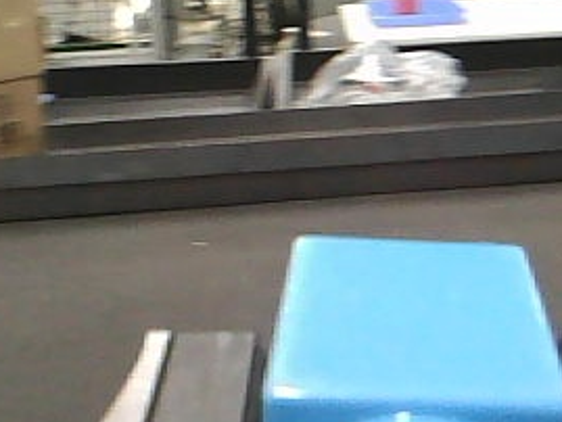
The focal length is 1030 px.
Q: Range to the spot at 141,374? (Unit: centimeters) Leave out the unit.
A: 10.6
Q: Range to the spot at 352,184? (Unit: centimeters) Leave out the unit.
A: 117.9
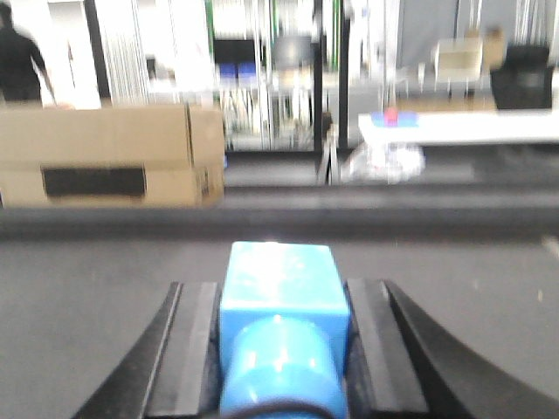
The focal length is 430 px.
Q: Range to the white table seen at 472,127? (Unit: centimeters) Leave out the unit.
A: 210.1
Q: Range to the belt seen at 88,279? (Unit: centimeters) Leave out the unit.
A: 81.6
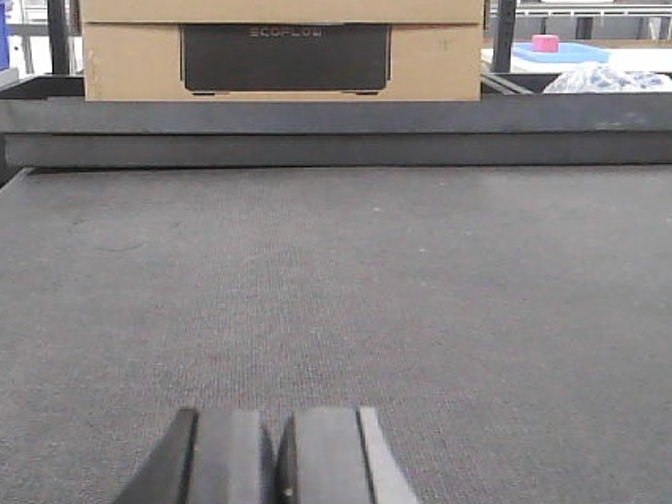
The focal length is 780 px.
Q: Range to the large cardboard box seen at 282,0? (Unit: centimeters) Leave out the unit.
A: 87.1
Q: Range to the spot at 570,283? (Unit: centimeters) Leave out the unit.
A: 61.0
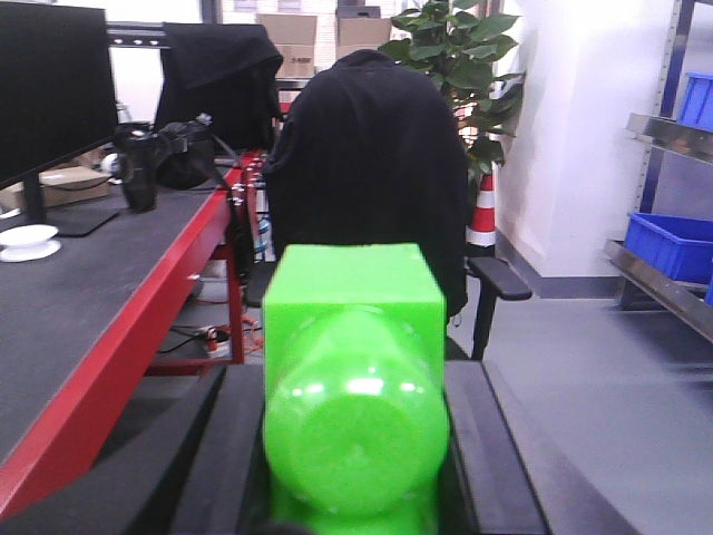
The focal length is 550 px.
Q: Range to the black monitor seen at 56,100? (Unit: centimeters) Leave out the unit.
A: 113.3
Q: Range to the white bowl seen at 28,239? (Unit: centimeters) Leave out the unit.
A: 107.3
